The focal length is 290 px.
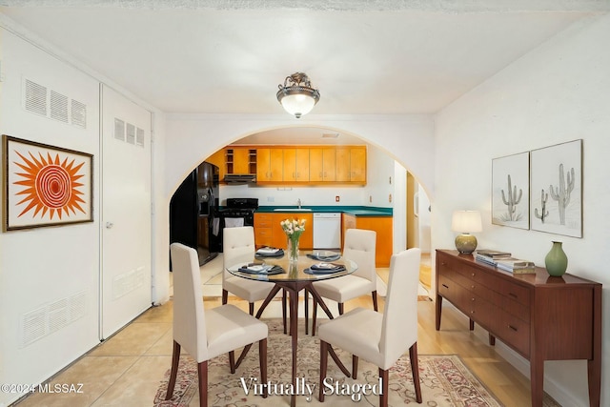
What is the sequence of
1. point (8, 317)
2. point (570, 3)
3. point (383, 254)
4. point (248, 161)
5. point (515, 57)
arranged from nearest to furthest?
point (570, 3) < point (8, 317) < point (515, 57) < point (383, 254) < point (248, 161)

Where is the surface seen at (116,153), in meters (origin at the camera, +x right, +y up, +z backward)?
(-1.87, 0.49, -2.91)

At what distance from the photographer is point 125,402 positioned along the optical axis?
6.25ft

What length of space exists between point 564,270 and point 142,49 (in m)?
3.18

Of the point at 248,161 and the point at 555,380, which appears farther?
the point at 248,161

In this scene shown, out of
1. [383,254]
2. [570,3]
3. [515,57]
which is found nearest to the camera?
[570,3]

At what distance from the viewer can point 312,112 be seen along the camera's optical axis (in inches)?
148

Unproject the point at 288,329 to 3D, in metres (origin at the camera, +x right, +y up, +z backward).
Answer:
(-0.17, -1.27, -2.96)

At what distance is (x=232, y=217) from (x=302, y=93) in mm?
4590

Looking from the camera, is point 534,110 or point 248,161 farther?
point 248,161

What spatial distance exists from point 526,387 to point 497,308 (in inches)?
24.6

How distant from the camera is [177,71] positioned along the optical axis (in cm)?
253

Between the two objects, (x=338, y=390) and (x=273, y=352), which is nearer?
(x=338, y=390)

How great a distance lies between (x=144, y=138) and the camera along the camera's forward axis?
3.41 m

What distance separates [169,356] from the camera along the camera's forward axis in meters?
2.48

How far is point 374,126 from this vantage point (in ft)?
12.5

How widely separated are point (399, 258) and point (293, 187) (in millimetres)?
5684

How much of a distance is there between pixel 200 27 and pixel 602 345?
304cm

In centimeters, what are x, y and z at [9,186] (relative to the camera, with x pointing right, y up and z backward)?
(-185, 11, -183)

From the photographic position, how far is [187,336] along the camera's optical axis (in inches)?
69.6

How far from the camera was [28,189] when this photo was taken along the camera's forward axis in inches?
77.0

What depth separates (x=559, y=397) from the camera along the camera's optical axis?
6.25ft

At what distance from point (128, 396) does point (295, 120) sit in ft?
10.4
